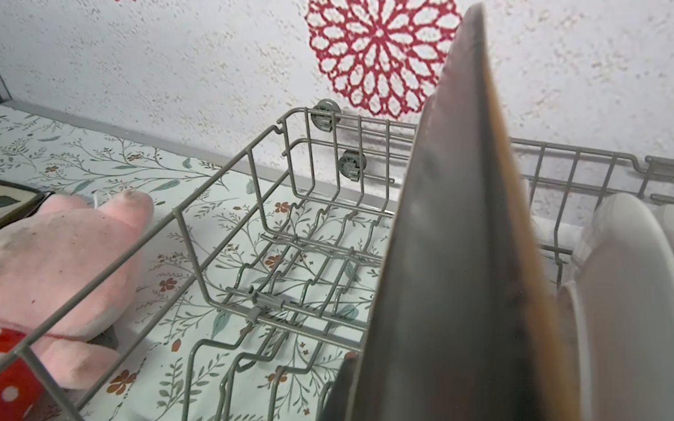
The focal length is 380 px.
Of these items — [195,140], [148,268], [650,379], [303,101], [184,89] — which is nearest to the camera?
[650,379]

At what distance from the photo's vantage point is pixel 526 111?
336 mm

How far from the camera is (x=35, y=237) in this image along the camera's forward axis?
0.296 meters

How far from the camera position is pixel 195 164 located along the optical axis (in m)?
0.518

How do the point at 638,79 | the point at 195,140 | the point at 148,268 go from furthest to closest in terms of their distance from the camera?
the point at 195,140
the point at 148,268
the point at 638,79

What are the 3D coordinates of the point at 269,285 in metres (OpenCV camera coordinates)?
(-0.055, 0.058, 0.354)

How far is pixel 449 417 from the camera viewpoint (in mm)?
71

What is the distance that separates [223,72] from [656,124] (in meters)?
0.476

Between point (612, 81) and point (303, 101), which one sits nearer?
point (612, 81)

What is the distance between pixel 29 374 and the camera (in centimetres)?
27.2

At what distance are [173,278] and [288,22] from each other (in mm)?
266

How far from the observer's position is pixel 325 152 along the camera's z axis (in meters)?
0.484

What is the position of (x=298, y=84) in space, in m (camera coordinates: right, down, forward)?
(-0.043, -0.142, 0.451)

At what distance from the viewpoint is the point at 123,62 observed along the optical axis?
0.577 m

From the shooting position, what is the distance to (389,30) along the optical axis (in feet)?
1.184

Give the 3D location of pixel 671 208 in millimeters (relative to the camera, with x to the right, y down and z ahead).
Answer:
(127, 0, 129)

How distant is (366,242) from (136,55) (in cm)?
42.1

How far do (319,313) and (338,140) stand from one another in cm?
20.8

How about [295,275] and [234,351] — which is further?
[295,275]

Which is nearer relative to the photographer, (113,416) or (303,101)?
(113,416)

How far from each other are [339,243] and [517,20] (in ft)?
0.824

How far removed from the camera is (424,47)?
35.2 centimetres

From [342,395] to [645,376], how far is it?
0.284 ft
